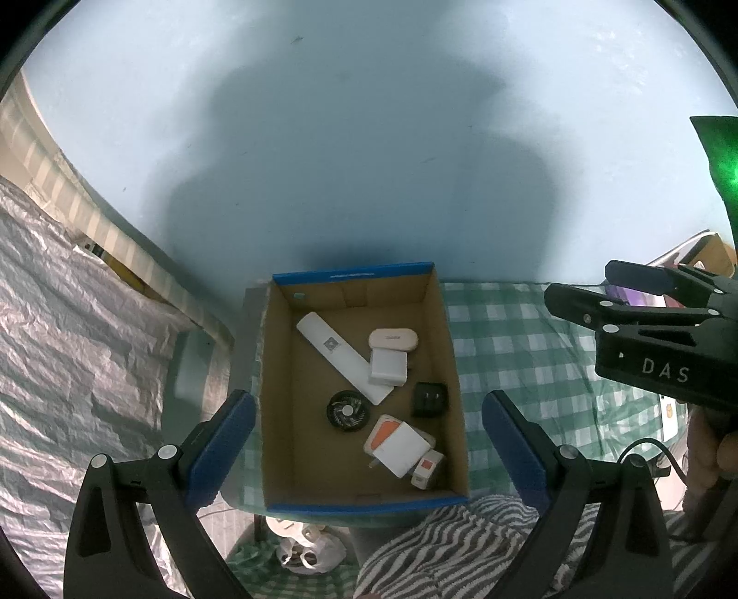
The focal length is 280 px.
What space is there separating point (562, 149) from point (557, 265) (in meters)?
0.261

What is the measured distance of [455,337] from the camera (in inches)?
17.82

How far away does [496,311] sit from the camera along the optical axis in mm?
470

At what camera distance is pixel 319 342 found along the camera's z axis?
445 mm

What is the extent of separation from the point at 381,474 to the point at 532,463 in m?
0.348

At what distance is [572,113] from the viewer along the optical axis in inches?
7.70

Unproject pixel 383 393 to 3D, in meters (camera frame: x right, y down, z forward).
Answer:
(0.023, 0.124, 0.404)

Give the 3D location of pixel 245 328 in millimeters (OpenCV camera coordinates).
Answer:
(-219, 34, 472)

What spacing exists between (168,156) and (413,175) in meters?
0.317

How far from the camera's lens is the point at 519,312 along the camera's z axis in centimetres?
46.7

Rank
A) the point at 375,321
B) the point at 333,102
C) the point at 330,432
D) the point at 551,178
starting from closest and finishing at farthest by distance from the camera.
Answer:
the point at 333,102, the point at 551,178, the point at 330,432, the point at 375,321

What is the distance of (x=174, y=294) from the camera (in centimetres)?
42.6

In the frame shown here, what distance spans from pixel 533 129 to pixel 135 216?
1.932 feet

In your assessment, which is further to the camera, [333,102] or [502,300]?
[502,300]

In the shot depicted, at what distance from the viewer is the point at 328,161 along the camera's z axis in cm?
29.5

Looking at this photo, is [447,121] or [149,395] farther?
[149,395]

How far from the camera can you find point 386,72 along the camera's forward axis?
196 mm

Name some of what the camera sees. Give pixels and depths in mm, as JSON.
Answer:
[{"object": "white-and-orange adapter", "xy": [398, 443], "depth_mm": 329}, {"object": "long white remote", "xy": [344, 357], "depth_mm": 432}, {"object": "round black fan", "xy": [347, 410], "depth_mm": 379}, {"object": "blue-rimmed cardboard box", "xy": [355, 275], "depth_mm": 388}, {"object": "white oval case", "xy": [393, 340], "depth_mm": 427}, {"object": "small white-and-orange plug", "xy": [428, 468], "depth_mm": 302}]
